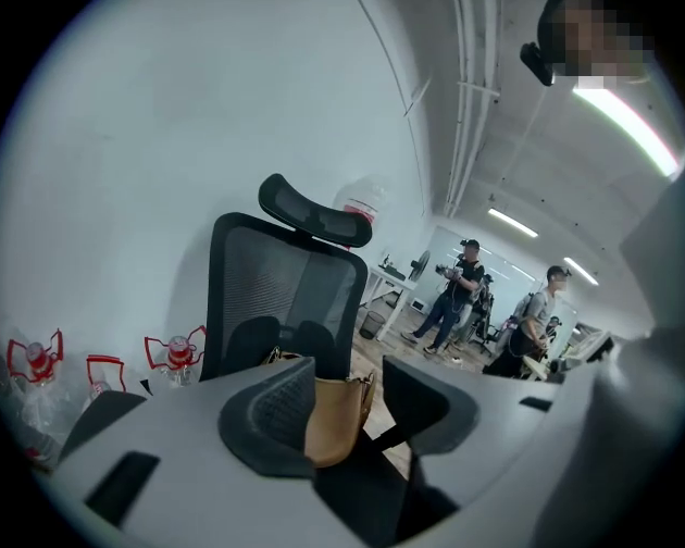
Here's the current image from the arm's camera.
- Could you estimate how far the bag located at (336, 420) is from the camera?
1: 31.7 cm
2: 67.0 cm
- 1
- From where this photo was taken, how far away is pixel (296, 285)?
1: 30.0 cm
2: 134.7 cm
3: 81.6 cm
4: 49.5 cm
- 4
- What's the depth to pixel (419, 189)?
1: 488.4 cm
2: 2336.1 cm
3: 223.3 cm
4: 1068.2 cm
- 3
